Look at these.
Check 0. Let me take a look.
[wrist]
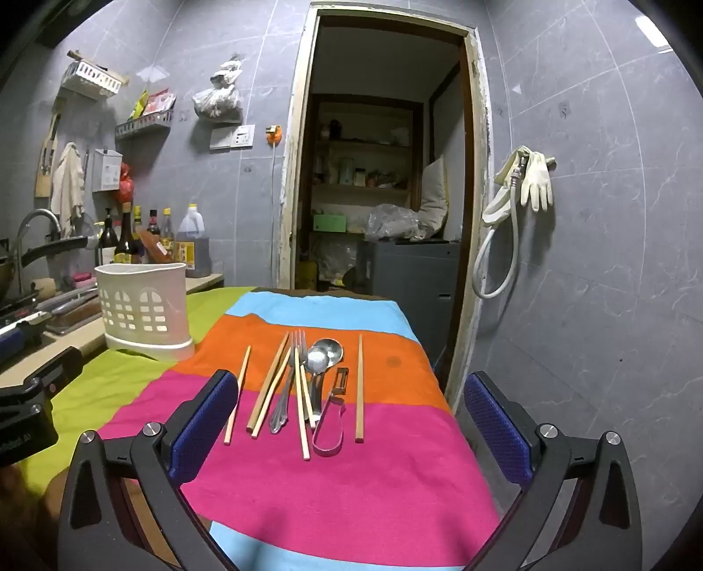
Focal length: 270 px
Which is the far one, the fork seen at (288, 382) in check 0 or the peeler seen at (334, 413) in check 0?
fork
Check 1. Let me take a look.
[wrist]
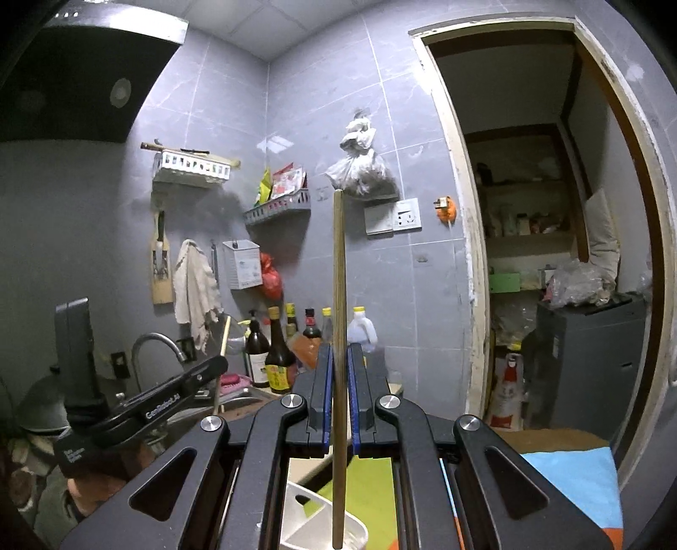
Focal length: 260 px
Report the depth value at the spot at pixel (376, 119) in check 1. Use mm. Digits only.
721
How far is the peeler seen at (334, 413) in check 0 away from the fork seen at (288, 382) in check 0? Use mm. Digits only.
72
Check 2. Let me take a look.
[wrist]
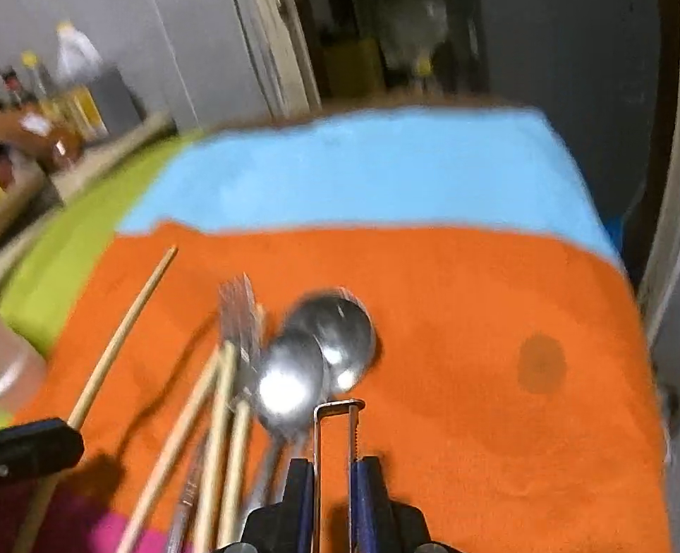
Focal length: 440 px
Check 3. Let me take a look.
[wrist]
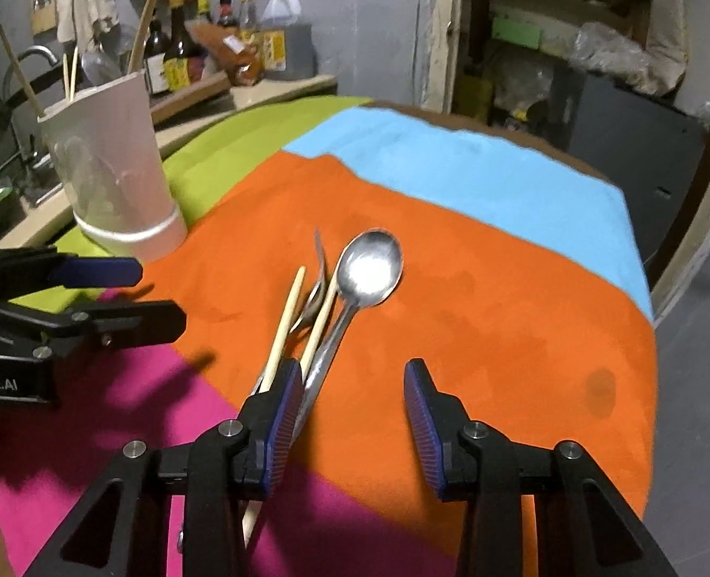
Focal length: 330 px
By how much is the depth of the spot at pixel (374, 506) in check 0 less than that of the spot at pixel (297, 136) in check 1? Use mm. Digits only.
776
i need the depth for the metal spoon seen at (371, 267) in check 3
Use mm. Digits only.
176
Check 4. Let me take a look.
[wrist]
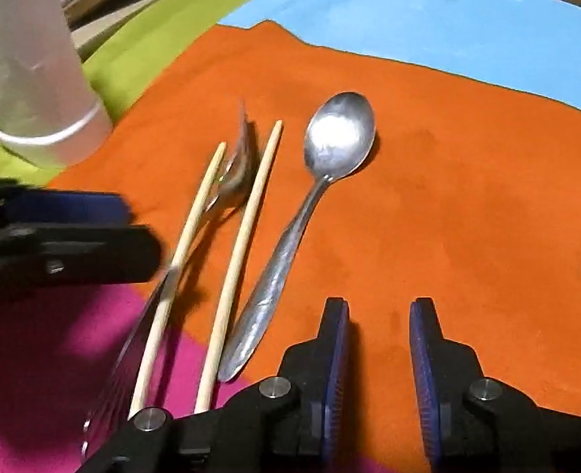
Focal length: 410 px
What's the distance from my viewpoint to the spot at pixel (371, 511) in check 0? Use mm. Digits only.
136
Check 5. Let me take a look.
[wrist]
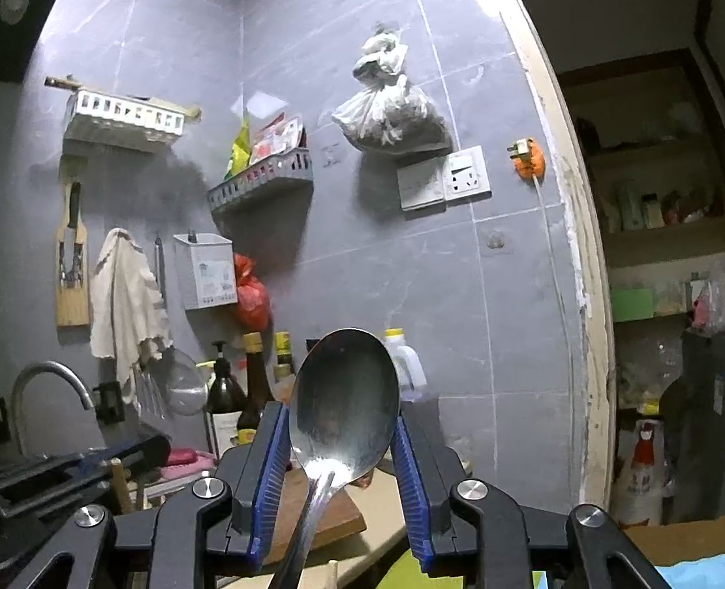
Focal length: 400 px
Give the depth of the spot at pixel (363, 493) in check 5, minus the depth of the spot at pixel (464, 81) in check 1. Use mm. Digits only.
-559
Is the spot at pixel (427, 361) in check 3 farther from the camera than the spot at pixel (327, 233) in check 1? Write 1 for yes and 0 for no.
0
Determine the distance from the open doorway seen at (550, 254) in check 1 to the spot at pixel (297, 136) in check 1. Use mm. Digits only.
1800
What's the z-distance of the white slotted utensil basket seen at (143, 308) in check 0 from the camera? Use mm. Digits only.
285
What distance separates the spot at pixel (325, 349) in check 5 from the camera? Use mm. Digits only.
119
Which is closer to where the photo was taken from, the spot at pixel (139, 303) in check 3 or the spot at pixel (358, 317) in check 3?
spot at pixel (139, 303) in check 3
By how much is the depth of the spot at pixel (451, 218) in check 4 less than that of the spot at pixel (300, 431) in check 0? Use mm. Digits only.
58
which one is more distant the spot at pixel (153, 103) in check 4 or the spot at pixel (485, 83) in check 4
spot at pixel (153, 103) in check 4
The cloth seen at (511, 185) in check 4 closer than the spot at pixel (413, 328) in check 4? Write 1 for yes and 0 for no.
0
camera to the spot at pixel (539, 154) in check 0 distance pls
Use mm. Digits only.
605
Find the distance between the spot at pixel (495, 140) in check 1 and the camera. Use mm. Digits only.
1509
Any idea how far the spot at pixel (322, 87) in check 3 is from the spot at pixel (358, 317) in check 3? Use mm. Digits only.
644
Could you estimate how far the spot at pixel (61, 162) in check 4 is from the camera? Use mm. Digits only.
240
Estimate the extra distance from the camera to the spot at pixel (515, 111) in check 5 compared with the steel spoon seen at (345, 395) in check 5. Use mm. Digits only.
496
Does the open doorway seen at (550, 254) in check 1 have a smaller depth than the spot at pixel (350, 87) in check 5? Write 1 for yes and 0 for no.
0
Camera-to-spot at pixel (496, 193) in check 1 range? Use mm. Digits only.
1579
